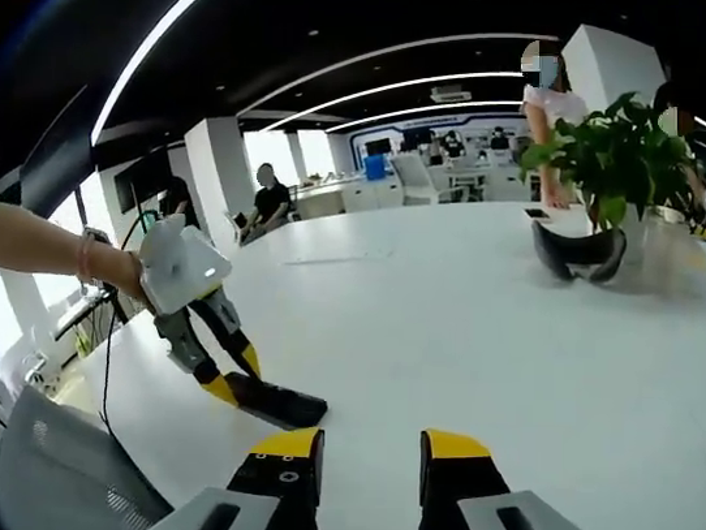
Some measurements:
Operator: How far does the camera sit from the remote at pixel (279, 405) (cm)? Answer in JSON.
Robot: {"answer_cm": 24.3}
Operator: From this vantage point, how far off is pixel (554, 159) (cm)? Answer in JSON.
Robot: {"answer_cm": 40.0}
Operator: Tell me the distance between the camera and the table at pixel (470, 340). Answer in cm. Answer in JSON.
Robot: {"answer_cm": 28.5}
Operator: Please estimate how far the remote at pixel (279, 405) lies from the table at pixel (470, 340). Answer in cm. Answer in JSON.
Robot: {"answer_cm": 22.2}
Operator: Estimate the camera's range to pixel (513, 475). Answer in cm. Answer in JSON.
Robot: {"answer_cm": 12.7}
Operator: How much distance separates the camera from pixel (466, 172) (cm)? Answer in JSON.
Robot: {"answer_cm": 256.1}
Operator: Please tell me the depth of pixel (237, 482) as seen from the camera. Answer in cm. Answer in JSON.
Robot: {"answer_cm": 5.7}
